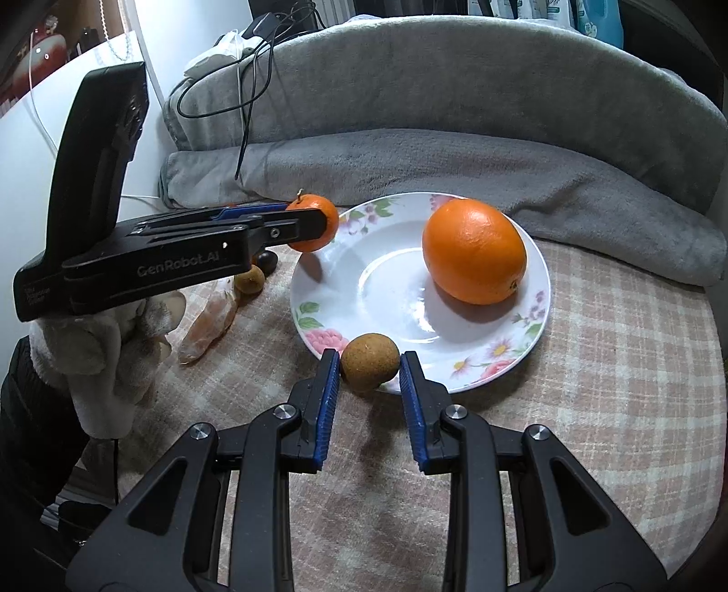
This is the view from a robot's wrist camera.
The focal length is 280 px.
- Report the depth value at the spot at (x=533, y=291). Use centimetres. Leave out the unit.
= 16.1
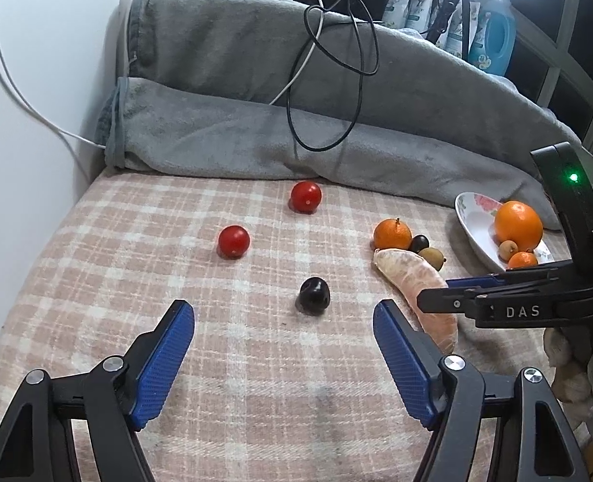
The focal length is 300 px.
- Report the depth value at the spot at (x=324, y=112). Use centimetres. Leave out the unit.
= 34.9
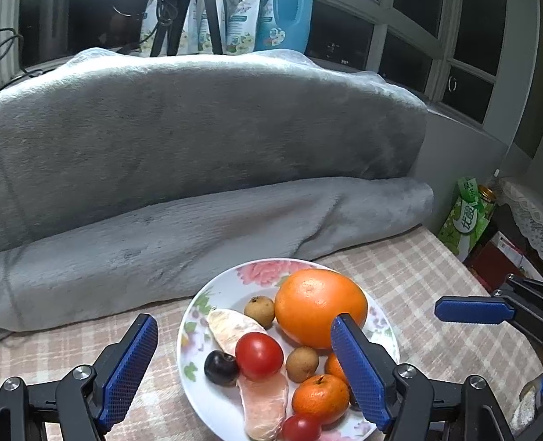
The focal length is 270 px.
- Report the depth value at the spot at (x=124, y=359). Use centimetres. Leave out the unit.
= 7.5
